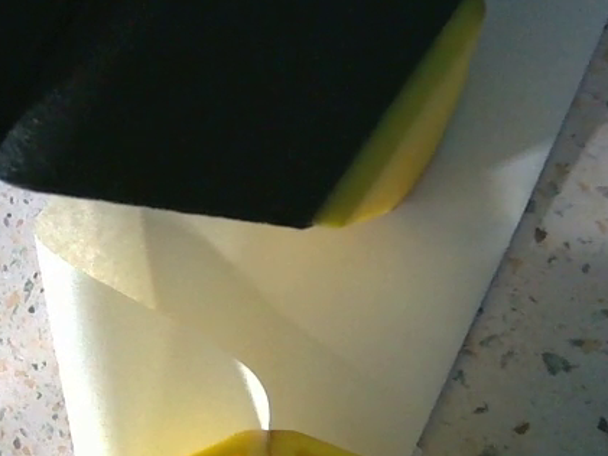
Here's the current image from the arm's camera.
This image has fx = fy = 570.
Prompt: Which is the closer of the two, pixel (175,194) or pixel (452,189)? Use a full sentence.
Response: When pixel (175,194) and pixel (452,189) are compared by distance to the camera, the closer is pixel (175,194).

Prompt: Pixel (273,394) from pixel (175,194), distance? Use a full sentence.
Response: The segment joining pixel (273,394) and pixel (175,194) has a length of 5.9 cm.

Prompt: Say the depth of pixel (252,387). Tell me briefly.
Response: The distance from the camera to pixel (252,387) is 10.7 cm.

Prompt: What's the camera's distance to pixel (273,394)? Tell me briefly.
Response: The range from the camera to pixel (273,394) is 10.7 cm.

